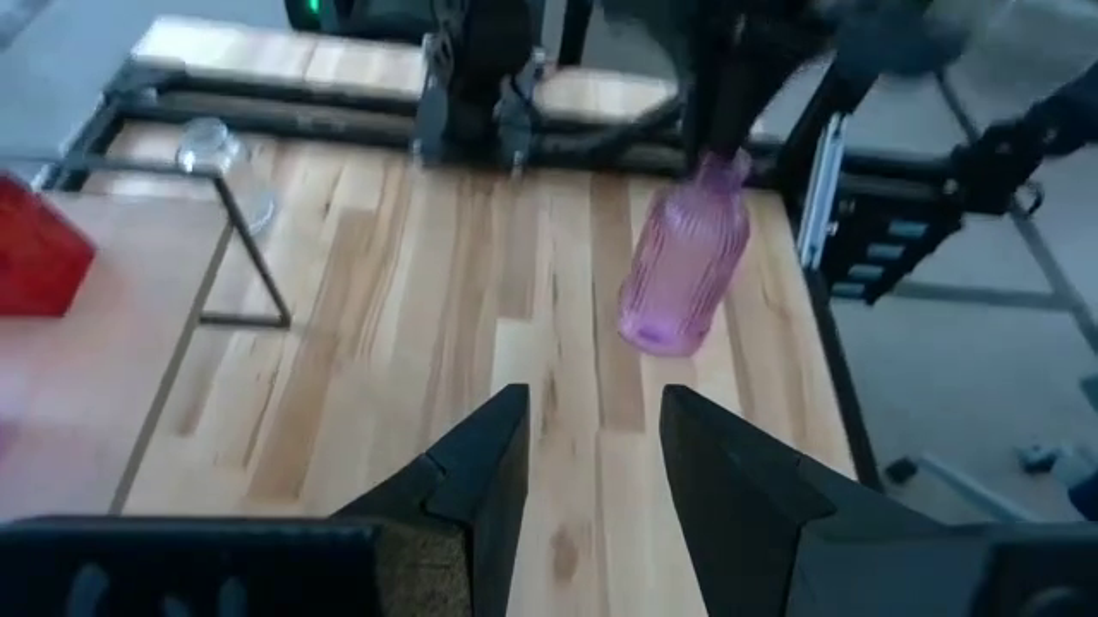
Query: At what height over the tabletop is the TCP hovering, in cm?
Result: 33.8 centimeters
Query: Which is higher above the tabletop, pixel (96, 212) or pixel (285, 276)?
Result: pixel (96, 212)
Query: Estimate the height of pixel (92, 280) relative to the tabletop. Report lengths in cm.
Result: 14.6 centimeters
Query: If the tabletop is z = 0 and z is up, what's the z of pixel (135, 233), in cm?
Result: 14.6 centimeters
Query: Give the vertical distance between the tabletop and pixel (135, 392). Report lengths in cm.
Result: 14.7 centimeters
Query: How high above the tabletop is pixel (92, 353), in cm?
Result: 14.7 centimeters
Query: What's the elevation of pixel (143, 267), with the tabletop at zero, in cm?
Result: 14.6 centimeters
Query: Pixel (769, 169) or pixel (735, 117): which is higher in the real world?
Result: pixel (735, 117)
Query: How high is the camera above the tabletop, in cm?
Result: 43.9 centimeters
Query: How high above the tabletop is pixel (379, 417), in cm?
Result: 0.0 centimeters
